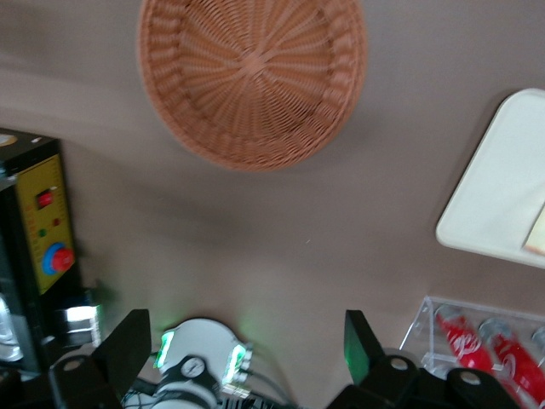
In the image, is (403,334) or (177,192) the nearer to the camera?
(177,192)

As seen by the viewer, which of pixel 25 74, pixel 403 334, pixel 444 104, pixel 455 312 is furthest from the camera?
pixel 403 334

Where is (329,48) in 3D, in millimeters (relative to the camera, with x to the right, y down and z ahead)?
(75, -219, 447)

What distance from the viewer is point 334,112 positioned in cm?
45.5

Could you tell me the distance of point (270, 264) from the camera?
64.1 centimetres

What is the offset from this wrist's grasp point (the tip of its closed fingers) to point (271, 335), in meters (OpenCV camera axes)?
(0.004, 0.228, 0.569)

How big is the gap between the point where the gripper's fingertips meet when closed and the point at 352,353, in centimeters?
5.4

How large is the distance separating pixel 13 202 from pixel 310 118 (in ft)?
1.468

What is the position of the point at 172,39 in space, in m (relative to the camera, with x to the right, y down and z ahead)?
(-0.141, -0.233, 0.452)

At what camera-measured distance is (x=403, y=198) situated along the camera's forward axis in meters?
0.551

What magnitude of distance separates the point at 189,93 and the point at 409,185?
375mm

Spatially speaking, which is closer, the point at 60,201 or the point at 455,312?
the point at 60,201

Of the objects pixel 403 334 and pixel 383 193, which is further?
pixel 403 334

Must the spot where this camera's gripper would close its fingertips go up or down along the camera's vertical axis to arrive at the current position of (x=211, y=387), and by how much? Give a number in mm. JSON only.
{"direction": "down", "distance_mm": 276}

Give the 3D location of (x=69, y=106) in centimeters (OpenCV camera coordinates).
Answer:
(-32.9, -16.5, 52.5)

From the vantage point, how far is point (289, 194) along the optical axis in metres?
0.567

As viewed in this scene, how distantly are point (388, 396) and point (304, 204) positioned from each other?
49.0 cm

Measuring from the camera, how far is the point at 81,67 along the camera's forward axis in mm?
497

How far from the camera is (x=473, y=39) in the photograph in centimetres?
43.7

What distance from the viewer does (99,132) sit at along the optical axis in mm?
542

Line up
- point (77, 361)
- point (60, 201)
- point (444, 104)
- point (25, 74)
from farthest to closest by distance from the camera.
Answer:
point (60, 201)
point (25, 74)
point (444, 104)
point (77, 361)

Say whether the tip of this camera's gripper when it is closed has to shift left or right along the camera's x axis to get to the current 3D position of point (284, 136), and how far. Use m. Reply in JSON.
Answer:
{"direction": "right", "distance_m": 0.027}

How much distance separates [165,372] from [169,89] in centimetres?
51.4

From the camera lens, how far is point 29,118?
54.1cm

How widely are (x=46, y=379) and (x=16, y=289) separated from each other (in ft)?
1.865

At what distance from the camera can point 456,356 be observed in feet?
1.866

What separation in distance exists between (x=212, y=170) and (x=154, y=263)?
0.246 metres
